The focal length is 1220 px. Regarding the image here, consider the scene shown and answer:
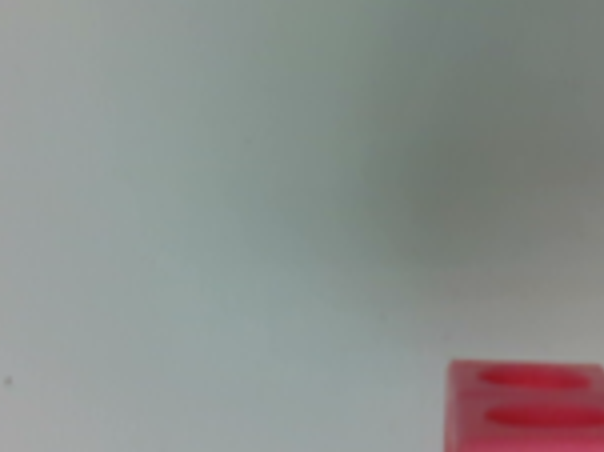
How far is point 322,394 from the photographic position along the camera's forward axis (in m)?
0.189

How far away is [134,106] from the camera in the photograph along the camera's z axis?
0.614 feet

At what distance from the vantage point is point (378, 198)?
0.611 feet

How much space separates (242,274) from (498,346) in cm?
4.1

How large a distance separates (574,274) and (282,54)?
5.6 cm

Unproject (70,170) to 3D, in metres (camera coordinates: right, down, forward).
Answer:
(-0.035, -0.008, 0.188)

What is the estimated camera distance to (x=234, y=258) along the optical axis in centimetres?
18.8

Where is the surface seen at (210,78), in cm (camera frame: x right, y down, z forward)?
(-1.4, -2.2, 18.6)

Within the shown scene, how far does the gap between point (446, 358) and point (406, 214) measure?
0.023 m

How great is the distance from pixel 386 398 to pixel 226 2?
0.213ft

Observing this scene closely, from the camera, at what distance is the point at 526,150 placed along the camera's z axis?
18.5 centimetres

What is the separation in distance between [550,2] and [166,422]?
0.283ft

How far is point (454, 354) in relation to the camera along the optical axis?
0.187 metres

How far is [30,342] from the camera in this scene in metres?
0.190

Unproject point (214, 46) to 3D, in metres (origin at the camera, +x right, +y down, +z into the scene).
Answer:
(-0.013, -0.027, 0.186)

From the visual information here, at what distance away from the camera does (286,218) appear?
0.187 meters

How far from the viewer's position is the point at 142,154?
188 mm

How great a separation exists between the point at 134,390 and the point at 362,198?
0.045 metres
